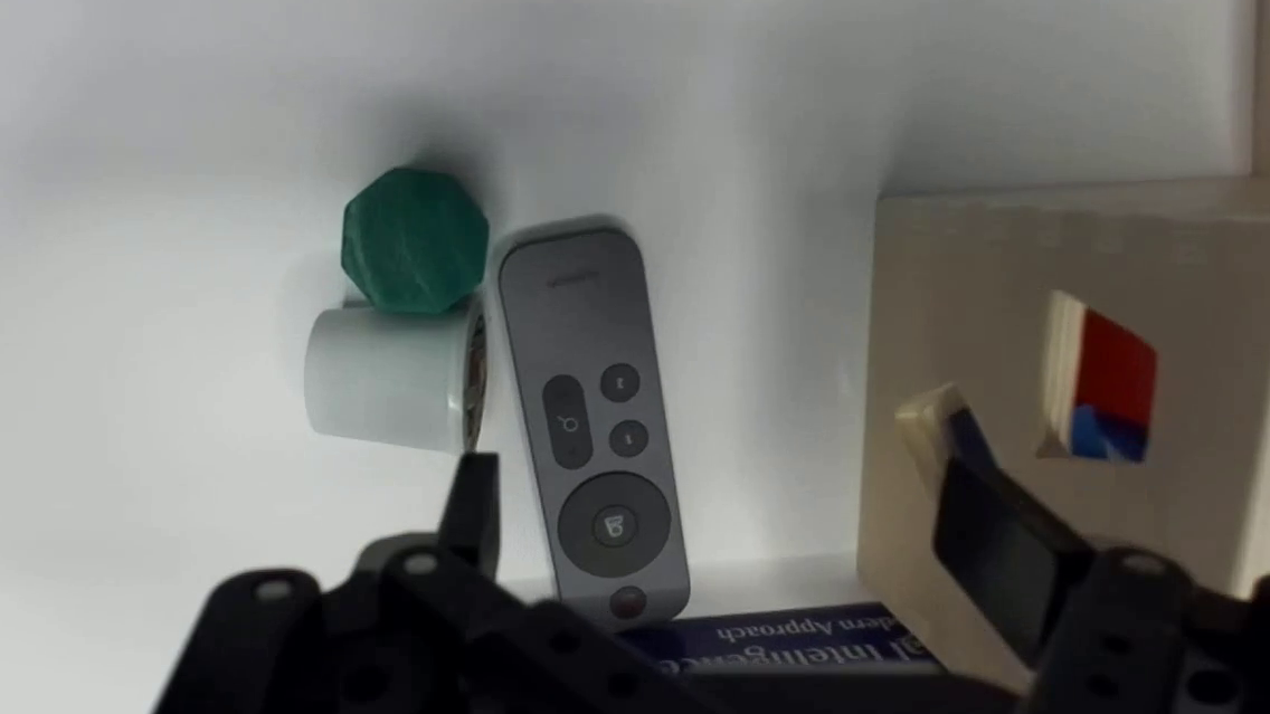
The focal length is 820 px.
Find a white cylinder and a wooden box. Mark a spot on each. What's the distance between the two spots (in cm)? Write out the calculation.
White cylinder: at (387, 375), depth ~ 22.5 cm
Wooden box: at (957, 308), depth ~ 23.3 cm
Difference in the image plane ~ 16.1 cm
Depth difference = 23.3 - 22.5 = 0.8 cm
Total distance = sqrt(difference in the image plane**2 + depth difference**2) = sqrt(16.1**2 + 0.8**2) = 16.1 cm
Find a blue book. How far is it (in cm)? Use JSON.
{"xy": [788, 638], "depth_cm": 28.7}
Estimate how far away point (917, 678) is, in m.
0.095
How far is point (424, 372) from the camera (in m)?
0.223
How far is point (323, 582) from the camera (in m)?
0.283
